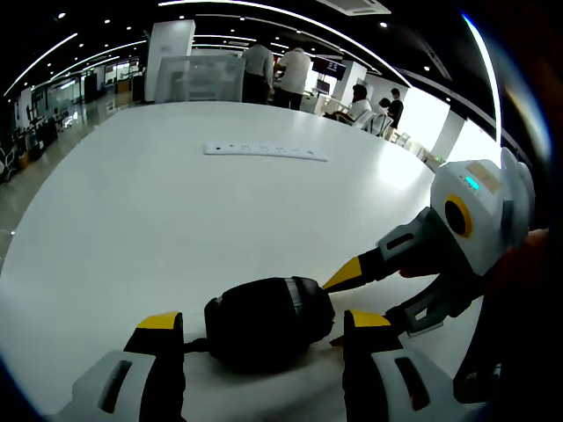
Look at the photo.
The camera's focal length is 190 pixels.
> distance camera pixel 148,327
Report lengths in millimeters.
69 mm
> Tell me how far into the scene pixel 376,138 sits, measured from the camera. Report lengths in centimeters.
91.6 cm
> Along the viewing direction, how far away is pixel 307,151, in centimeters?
43.2 cm
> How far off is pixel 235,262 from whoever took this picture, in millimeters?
189 mm
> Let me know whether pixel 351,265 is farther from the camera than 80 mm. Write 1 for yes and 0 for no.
1
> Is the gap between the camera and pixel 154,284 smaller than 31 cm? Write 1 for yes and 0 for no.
1
